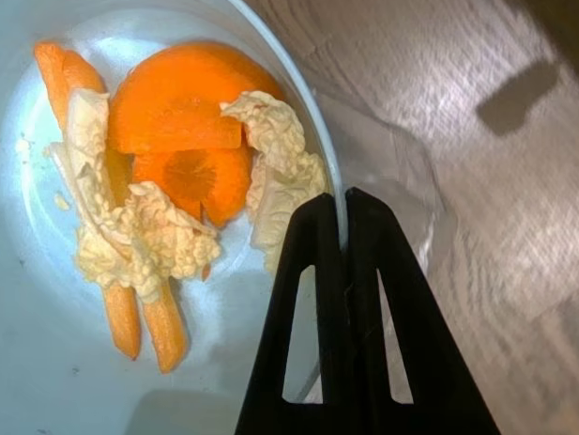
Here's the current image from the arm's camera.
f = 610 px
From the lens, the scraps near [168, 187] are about 14.6cm away.
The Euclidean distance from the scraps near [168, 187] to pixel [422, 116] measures 44.2cm.
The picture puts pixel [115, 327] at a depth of 16.2cm.
